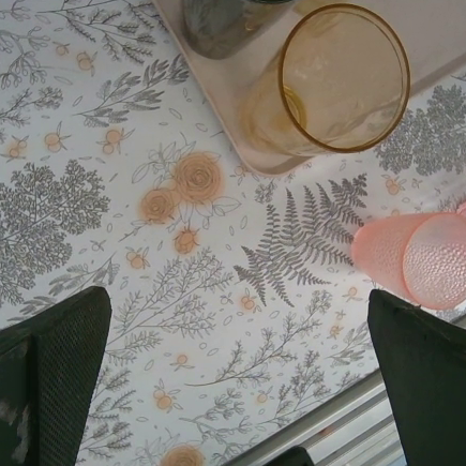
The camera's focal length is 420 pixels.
closest to claw, the tray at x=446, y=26 or the tall orange tumbler	the tall orange tumbler
